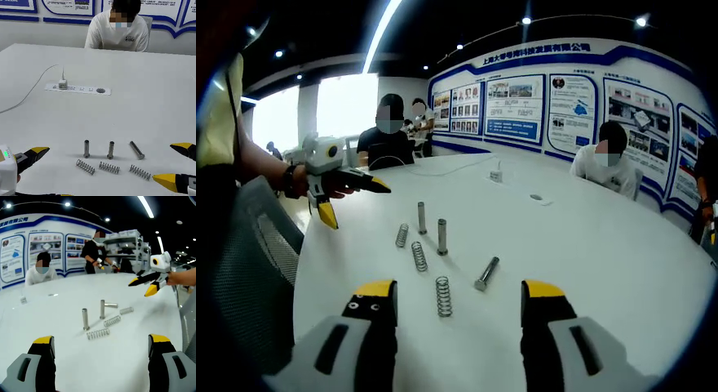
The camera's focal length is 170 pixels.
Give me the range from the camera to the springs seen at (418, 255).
9.7 inches
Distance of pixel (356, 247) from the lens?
9.7 inches
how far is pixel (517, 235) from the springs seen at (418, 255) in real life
7.1 inches
